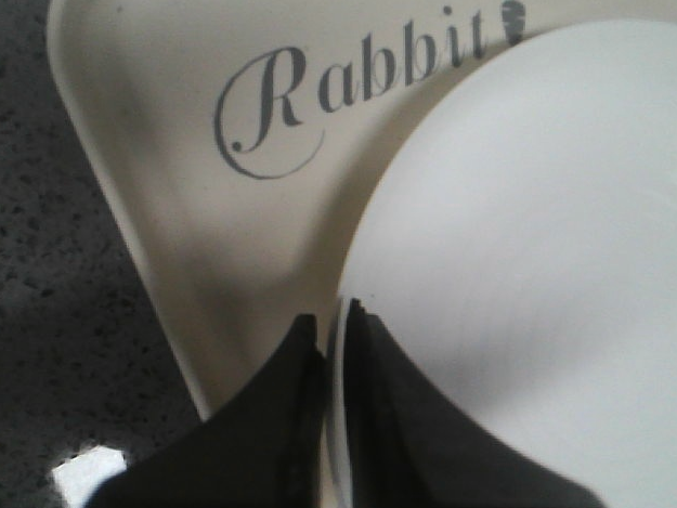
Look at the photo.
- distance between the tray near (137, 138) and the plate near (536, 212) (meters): 0.12
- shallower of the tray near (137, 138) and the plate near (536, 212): tray
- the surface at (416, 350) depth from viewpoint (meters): 0.15
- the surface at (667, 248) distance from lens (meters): 0.18
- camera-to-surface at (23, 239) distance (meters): 0.13
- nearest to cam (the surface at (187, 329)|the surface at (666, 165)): surface at (187, 329)
